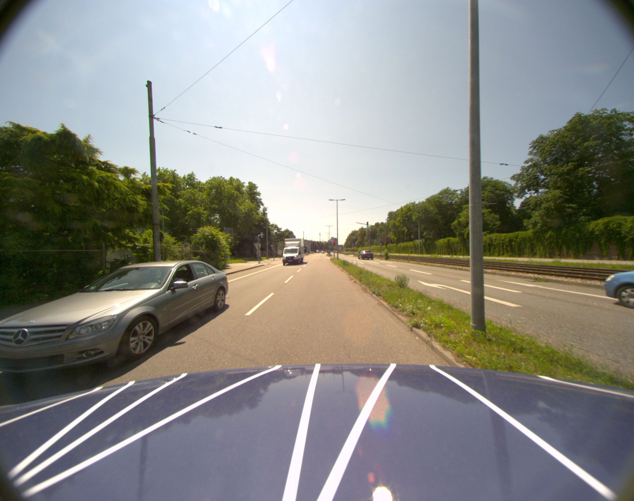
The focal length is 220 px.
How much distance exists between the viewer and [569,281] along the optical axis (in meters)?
9.61

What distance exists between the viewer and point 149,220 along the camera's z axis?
12.6 meters

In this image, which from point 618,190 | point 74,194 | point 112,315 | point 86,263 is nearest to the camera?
point 112,315

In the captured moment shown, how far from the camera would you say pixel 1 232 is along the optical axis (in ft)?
23.7

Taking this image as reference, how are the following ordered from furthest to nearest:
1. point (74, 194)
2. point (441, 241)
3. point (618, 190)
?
point (441, 241), point (618, 190), point (74, 194)

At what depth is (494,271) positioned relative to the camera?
47.5 feet

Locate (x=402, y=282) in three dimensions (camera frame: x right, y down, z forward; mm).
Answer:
(3001, 1057, 7920)

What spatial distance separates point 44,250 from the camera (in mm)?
8022

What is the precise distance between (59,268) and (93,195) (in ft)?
16.1

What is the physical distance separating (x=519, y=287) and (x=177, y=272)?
1181 centimetres

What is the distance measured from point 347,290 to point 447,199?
4755cm

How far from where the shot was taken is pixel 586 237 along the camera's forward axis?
1895 cm

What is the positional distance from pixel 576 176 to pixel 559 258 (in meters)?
7.88

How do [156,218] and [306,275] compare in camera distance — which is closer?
[156,218]

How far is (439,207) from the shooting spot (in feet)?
159

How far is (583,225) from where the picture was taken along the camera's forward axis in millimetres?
19296

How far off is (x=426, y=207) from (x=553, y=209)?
83.4 feet

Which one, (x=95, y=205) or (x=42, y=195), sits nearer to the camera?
(x=42, y=195)

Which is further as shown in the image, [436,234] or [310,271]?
[436,234]

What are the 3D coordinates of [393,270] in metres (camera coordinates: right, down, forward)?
(5.61, 1.31, 16.52)

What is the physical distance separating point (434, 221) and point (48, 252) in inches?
1978

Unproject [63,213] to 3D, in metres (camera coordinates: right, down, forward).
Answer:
(-9.08, -1.42, 7.95)

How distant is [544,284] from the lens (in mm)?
9444
